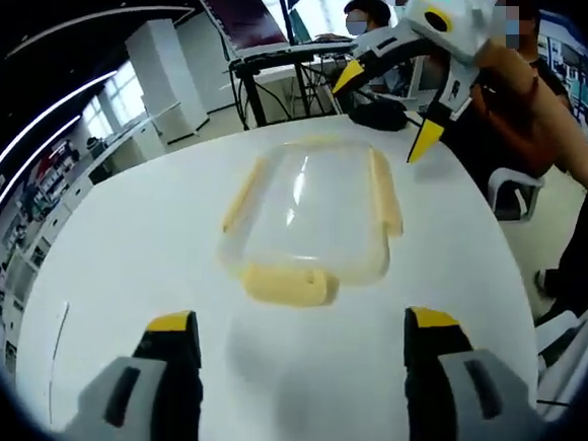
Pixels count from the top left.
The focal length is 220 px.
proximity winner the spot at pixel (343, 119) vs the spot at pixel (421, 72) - the spot at pixel (343, 119)
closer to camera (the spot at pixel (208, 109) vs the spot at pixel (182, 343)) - the spot at pixel (182, 343)
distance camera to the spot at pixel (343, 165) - 23.6 centimeters
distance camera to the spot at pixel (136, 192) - 37.1 centimeters
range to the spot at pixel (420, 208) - 16.7 centimeters
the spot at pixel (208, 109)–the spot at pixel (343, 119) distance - 449.6 centimeters
